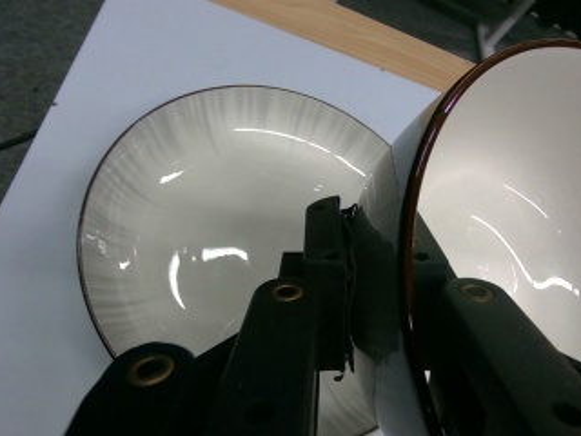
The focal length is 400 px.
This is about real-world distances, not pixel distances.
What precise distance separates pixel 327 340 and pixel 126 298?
11.7 centimetres

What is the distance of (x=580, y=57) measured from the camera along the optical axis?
0.300ft

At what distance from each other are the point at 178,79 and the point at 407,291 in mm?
222

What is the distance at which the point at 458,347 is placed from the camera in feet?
0.194

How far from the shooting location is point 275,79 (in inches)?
10.74

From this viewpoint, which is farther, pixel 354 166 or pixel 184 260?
pixel 354 166

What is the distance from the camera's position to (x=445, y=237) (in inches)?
5.59

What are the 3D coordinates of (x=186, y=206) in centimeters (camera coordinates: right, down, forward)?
(-5.2, -0.6, 20.2)

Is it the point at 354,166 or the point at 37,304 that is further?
the point at 354,166

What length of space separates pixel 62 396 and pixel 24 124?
0.881 m

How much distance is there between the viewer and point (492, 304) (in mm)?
64

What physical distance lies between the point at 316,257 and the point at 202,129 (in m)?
0.150

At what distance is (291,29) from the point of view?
0.330m

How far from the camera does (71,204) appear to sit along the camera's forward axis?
0.193 m

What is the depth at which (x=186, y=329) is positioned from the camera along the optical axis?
17.6 centimetres

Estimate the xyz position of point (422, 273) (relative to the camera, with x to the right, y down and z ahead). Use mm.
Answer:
(25, 11, 73)
